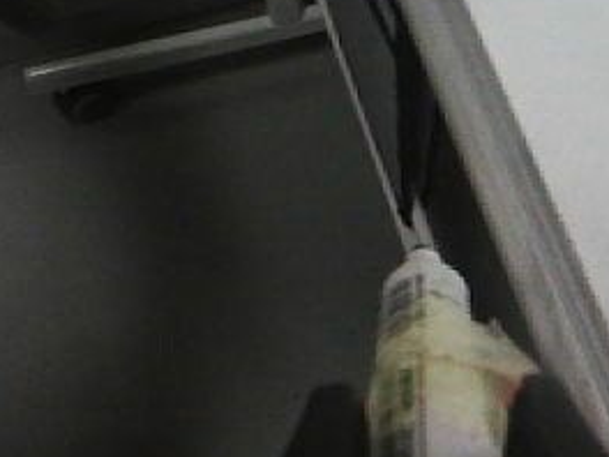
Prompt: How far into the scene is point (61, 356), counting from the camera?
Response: 1.24m

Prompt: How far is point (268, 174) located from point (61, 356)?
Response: 0.30m

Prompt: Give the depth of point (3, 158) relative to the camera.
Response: 1.36m

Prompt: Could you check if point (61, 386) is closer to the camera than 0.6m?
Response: no

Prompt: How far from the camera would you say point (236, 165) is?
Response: 1.33m

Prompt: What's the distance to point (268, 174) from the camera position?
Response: 1.32m

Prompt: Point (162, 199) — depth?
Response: 1.32m

